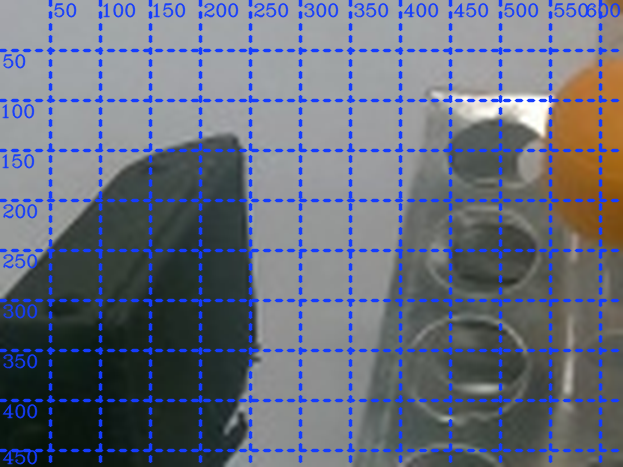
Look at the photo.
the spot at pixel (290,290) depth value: 26.0 centimeters
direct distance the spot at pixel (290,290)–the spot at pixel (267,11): 11.5 centimeters
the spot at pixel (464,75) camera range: 30.3 centimeters
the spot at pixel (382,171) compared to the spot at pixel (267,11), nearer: The spot at pixel (382,171)
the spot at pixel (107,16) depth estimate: 34.2 centimeters
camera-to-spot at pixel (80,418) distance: 7.4 centimeters
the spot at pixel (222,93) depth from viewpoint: 31.1 centimeters
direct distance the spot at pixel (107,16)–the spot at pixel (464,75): 12.2 centimeters
